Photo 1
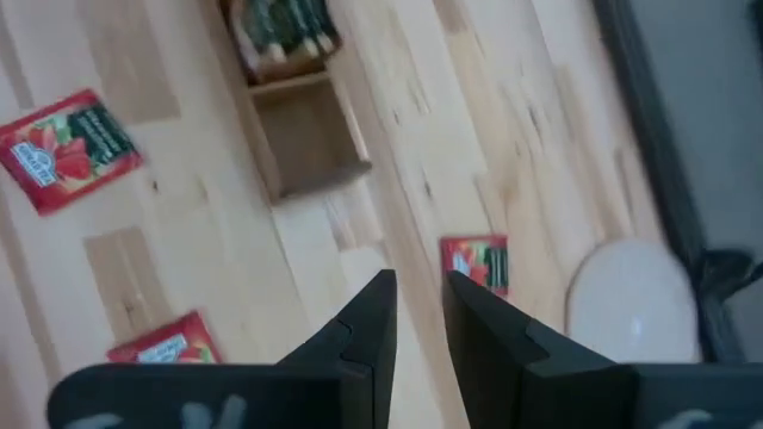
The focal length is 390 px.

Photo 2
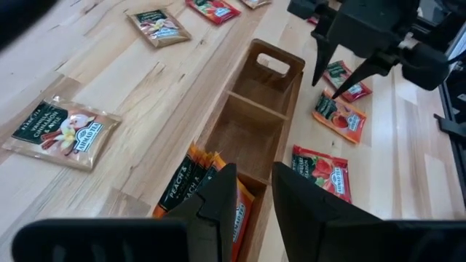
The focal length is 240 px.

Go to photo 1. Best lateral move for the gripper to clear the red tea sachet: right.
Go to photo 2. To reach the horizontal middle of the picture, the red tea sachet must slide left.
